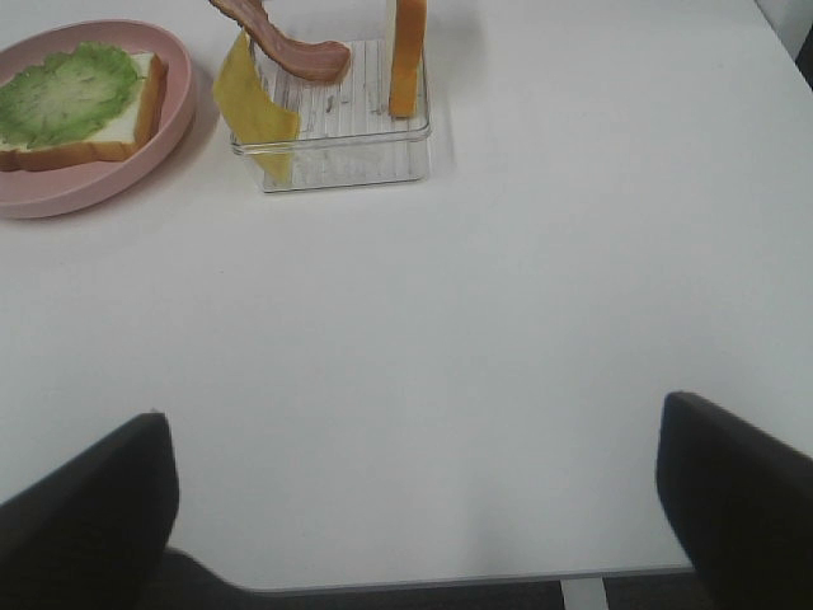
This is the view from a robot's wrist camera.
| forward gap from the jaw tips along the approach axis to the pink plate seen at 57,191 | 35.9cm |
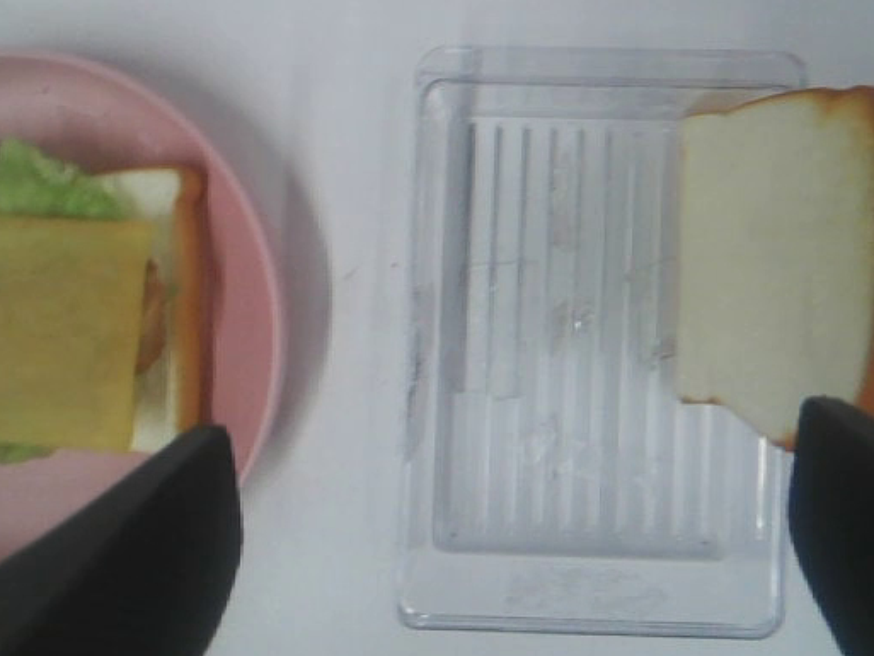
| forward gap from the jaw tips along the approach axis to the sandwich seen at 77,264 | 18.6cm |
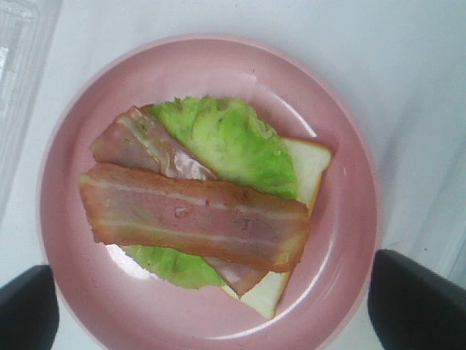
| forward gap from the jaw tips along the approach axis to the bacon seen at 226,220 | 10.6cm |
